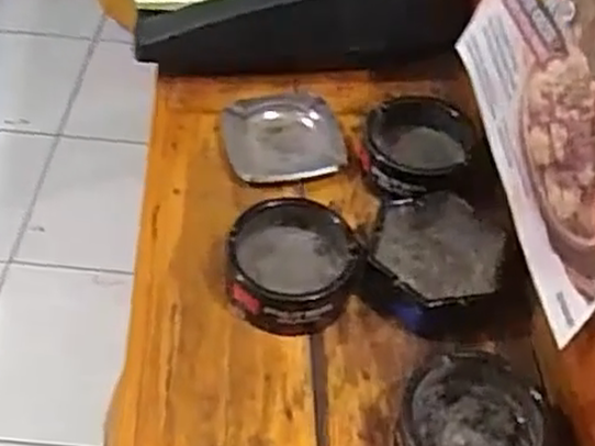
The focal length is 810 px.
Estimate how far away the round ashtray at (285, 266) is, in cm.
65.4
